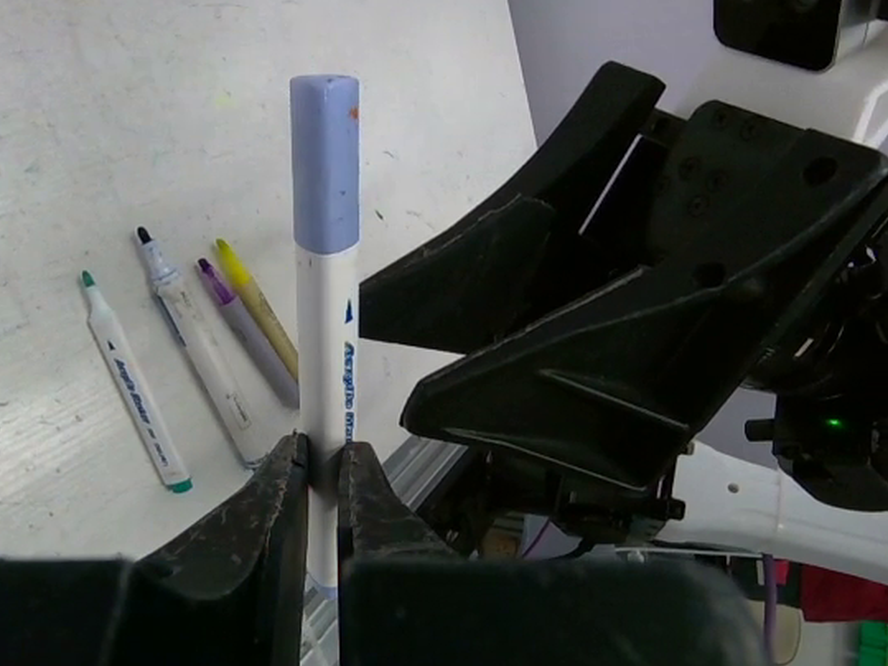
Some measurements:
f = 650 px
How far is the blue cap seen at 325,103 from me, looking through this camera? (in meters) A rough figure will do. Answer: 0.11m
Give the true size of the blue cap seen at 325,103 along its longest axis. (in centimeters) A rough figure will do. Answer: 3cm
